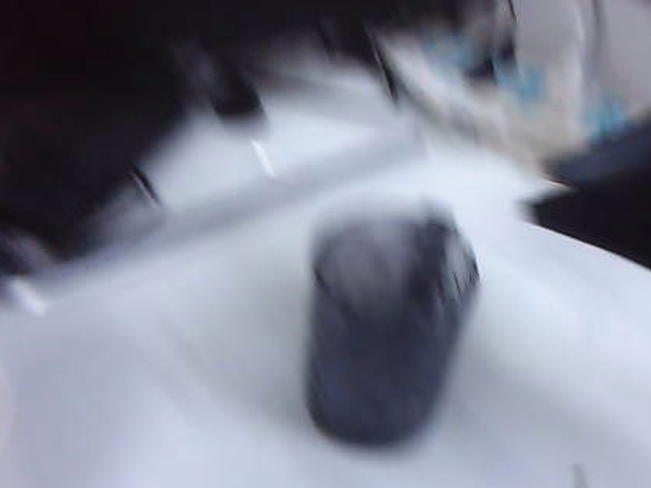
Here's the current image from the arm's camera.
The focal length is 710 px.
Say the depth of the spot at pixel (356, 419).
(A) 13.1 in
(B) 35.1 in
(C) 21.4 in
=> A
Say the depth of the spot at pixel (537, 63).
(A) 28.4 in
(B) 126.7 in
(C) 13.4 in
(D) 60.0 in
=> A
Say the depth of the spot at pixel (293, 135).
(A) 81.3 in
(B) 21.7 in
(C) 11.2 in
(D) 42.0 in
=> B
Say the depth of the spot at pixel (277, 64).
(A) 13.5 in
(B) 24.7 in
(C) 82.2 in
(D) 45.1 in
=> B
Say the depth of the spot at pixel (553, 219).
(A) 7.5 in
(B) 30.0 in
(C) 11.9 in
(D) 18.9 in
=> C
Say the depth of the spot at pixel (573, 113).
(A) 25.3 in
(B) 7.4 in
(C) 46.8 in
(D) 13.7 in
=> A
